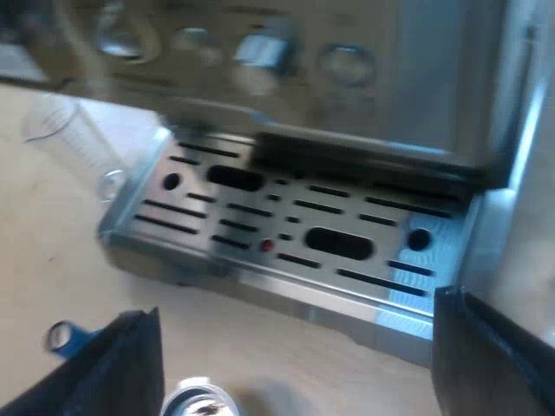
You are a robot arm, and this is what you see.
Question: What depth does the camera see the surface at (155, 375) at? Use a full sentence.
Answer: Relative to the camera, the surface at (155, 375) sits at a depth of 110 mm.

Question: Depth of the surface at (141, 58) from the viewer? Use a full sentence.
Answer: From where the picture was taken, the surface at (141, 58) is about 233 mm away.

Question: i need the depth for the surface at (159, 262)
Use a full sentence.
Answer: Relative to the camera, the surface at (159, 262) sits at a depth of 445 mm.

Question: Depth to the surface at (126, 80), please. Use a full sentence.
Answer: From where the picture was taken, the surface at (126, 80) is about 251 mm away.

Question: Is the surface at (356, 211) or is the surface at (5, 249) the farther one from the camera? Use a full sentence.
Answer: Between the surface at (5, 249) and the surface at (356, 211), the one that lies farther from the camera is the surface at (5, 249).

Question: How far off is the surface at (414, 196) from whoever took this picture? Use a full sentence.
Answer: As far as I can tell, the surface at (414, 196) is 406 mm from the camera.

